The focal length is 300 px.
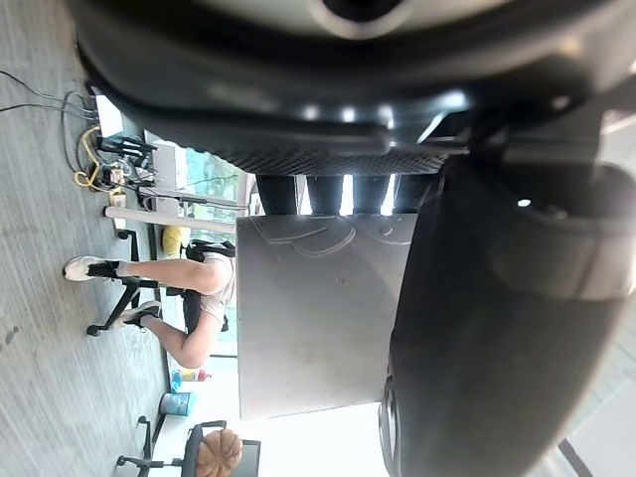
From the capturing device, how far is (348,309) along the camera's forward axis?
0.080m

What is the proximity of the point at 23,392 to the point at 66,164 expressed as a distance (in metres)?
0.879

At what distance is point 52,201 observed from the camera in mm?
1121

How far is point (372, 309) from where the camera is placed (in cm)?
8.1

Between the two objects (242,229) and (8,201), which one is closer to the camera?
(242,229)

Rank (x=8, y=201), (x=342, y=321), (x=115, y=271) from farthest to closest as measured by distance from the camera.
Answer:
(x=115, y=271) → (x=8, y=201) → (x=342, y=321)

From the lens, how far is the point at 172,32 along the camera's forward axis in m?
0.038

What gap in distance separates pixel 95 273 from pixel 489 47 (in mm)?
1661

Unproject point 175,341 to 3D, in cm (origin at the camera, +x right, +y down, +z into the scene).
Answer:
(-83.3, 46.9, 157.5)

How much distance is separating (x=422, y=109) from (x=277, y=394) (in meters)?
0.077

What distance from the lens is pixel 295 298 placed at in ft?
0.261

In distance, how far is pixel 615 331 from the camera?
0.045 m

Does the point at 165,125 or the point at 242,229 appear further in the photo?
the point at 242,229

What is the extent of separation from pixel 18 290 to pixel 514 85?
1.481 metres

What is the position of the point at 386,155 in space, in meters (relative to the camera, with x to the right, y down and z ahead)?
(0.011, -0.021, 0.062)

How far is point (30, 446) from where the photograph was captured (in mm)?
1110

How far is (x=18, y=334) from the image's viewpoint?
3.357 feet

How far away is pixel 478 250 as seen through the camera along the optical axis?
4.8 cm

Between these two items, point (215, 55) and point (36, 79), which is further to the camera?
point (36, 79)

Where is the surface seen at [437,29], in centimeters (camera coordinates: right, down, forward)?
(1.3, -2.8, 3.7)

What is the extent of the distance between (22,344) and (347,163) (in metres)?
1.533

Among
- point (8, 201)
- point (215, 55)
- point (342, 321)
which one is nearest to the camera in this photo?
point (215, 55)

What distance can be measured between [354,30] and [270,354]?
73 millimetres
